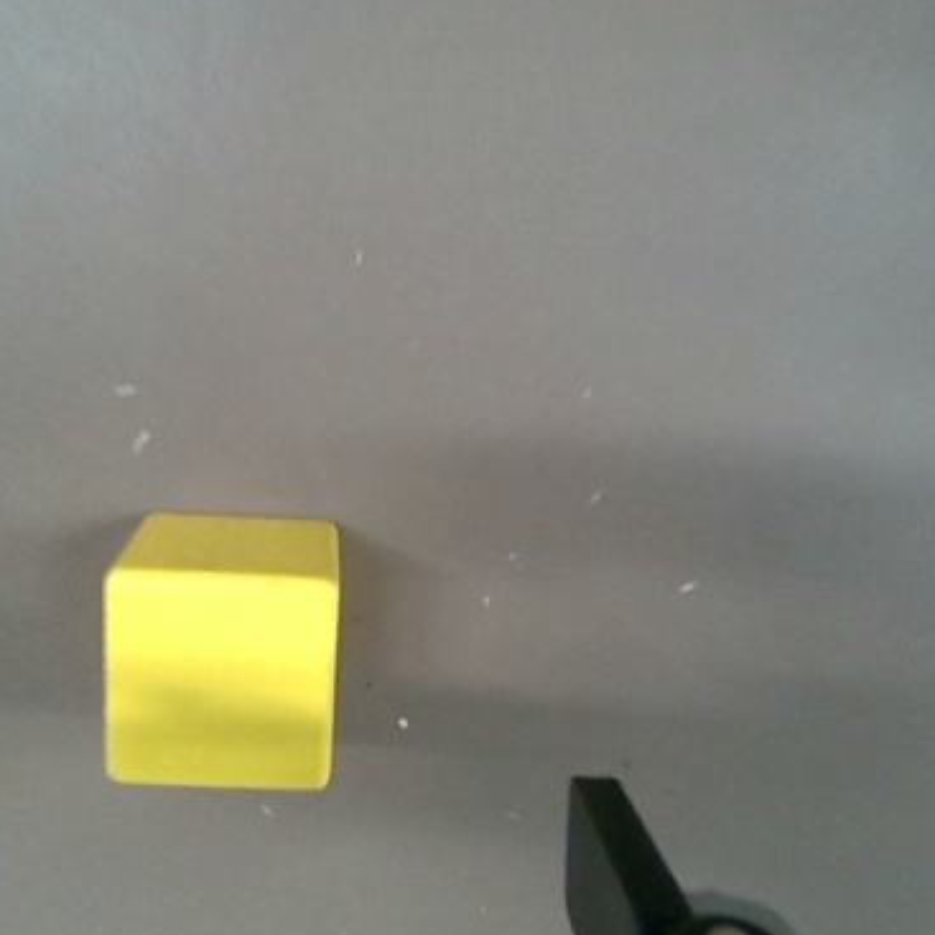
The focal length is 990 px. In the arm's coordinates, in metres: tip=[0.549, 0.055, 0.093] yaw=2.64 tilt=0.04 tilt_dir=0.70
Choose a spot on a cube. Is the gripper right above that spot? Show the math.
Cube: pixel (225, 650)
Where the gripper would land: (300, 709)
Gap right in the picture ~ -0.015 m
Gap up in the picture ~ 0.012 m
Picture right, in the arm's axes = (cos(yaw), sin(yaw)) = (cos(2.64), sin(2.64)) = (-0.877, 0.481)
Picture up, in the arm's axes = (-sin(yaw), cos(yaw)) = (-0.481, -0.877)
Move = gap right * picture right + gap up * picture up = -0.015 * (-0.877, 0.481) + 0.012 * (-0.481, -0.877) = (0.007, -0.018) m
New position = tip + move = (0.549, 0.055) + (0.007, -0.018) = (0.556, 0.037) m
Length of the move = sqrt(0.007**2 + (-0.018)**2) = 0.019 m
Lined up (within 0.02 m)? 0.019 < 0.02, so yes
